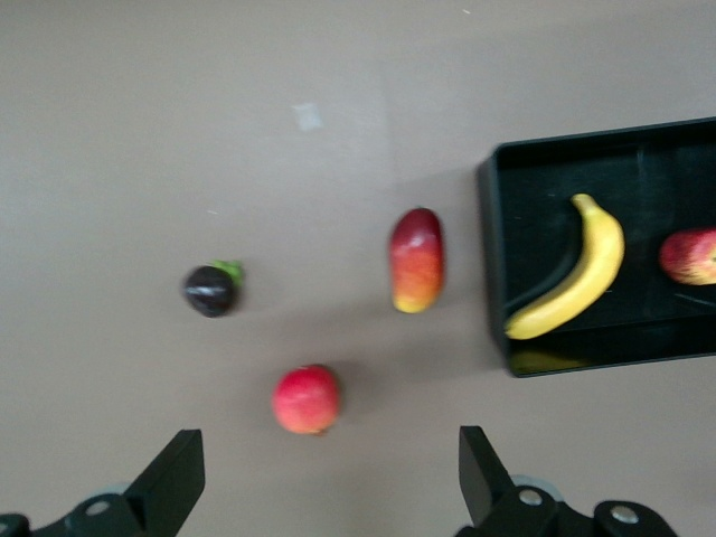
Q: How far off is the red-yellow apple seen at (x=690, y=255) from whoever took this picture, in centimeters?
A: 47.7
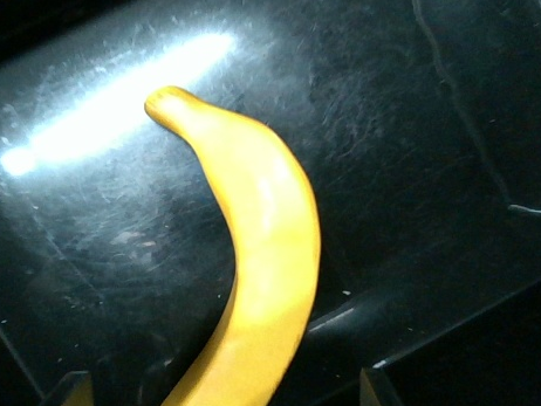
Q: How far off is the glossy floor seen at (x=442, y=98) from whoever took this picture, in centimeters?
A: 21.9
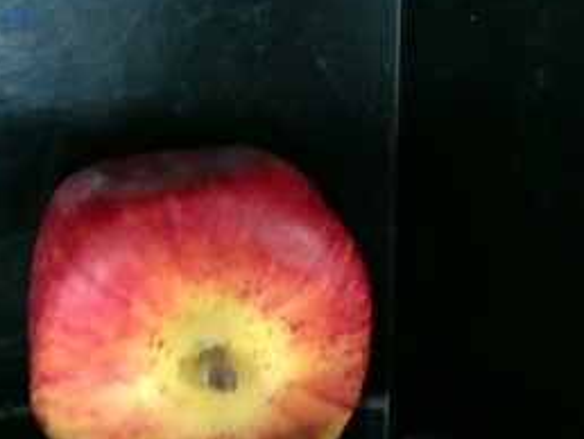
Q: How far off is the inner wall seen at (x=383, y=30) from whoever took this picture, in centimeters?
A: 21.5
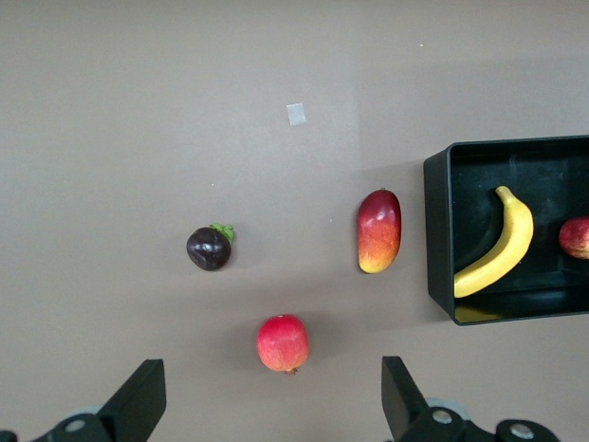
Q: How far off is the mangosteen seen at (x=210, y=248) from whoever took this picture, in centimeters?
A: 49.8
